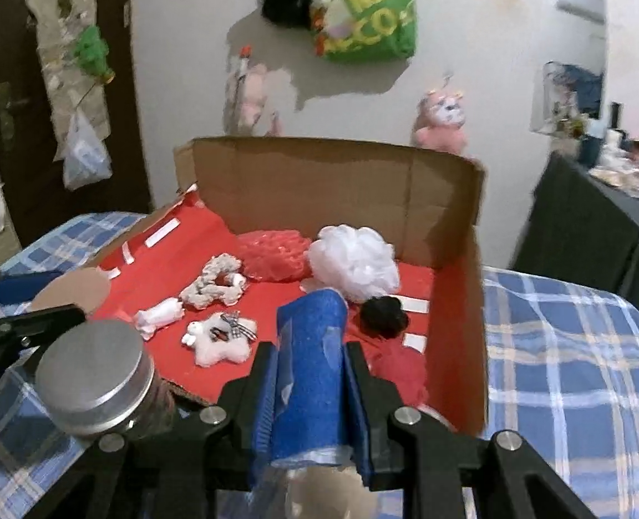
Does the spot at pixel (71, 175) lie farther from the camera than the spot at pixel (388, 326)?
yes
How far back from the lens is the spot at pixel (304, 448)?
In camera coordinates, the spot at pixel (304, 448) has a depth of 8.5 cm.
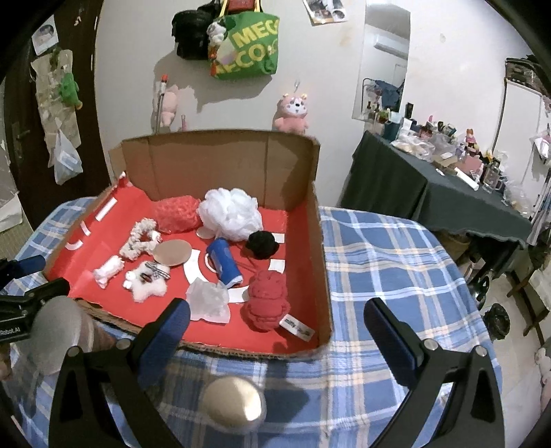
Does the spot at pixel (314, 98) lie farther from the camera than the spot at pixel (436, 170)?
yes
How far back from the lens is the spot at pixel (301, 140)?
In camera coordinates, the spot at pixel (301, 140) has a depth of 28.6 cm.
